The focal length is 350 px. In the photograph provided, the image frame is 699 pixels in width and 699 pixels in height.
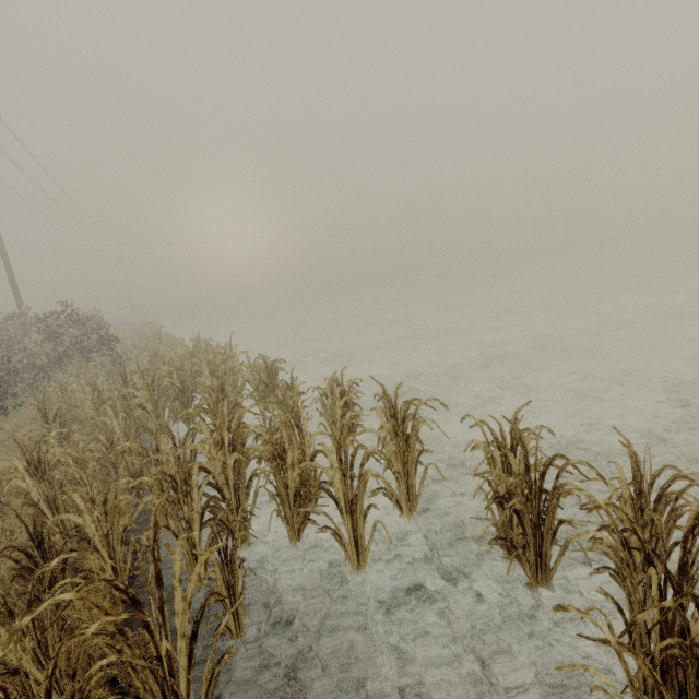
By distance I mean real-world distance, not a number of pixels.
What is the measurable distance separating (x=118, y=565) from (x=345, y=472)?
8.91ft

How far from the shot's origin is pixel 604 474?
193 inches

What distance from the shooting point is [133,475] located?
6441 millimetres

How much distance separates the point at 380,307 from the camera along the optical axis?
2703 centimetres

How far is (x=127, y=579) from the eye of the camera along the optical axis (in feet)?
13.7

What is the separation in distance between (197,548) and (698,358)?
11041 millimetres

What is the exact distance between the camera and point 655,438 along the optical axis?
552 centimetres

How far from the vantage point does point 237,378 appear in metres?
8.14

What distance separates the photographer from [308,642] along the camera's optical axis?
3234 millimetres

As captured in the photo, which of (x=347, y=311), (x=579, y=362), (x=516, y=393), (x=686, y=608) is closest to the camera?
(x=686, y=608)

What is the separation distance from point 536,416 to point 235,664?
6124 mm

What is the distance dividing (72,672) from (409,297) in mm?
30821

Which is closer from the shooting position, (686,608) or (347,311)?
(686,608)

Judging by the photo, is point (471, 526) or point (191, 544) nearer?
point (191, 544)

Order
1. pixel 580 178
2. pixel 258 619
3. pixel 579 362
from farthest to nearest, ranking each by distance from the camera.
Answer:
pixel 580 178
pixel 579 362
pixel 258 619

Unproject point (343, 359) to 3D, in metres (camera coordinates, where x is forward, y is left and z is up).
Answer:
(13.40, 0.23, -0.40)

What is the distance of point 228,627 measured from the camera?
3174 mm

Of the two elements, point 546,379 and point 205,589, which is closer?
point 205,589

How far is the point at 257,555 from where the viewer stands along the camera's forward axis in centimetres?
436

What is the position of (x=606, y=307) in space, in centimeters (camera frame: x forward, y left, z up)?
(1493, -1099, 180)
